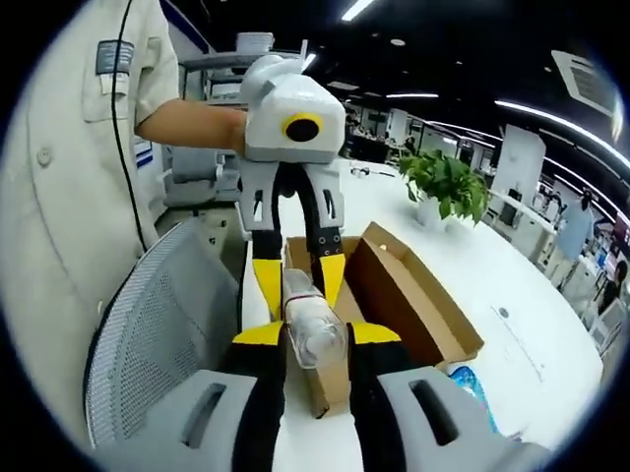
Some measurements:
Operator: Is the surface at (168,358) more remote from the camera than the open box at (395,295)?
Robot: nope
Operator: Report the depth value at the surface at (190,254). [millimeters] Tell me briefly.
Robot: The surface at (190,254) sits 266 millimeters from the camera.
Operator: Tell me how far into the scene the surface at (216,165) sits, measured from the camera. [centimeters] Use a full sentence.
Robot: Relative to the camera, the surface at (216,165) sits at a depth of 165.9 centimeters.
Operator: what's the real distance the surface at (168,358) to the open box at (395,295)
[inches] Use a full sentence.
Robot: Taking depth into account, the surface at (168,358) and the open box at (395,295) are 12.9 inches apart.
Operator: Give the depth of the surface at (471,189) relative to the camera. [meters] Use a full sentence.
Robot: The camera is separated from the surface at (471,189) by 0.542 meters.
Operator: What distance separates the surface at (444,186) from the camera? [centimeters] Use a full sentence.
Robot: Along the camera's viewing axis, the surface at (444,186) is 57.6 centimeters out.
